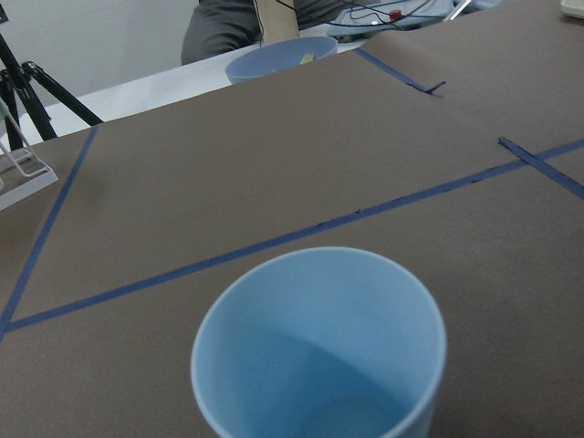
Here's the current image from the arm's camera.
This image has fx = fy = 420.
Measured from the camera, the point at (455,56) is 20.3 inches away.
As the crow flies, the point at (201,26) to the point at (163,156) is 39.1 inches.
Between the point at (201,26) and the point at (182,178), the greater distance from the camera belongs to the point at (201,26).
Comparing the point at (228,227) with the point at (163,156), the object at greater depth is the point at (163,156).
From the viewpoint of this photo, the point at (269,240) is 12.1 inches away.
